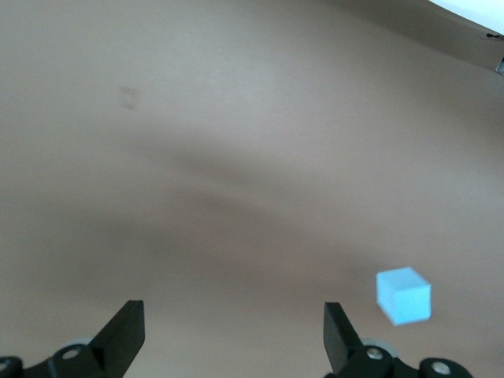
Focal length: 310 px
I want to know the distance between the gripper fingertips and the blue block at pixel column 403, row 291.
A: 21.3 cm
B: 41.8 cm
B: 41.8 cm
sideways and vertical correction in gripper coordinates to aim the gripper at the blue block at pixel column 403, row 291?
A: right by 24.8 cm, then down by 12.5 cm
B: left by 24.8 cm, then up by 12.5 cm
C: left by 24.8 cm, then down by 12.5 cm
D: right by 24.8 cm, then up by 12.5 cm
A: right by 24.8 cm, then down by 12.5 cm
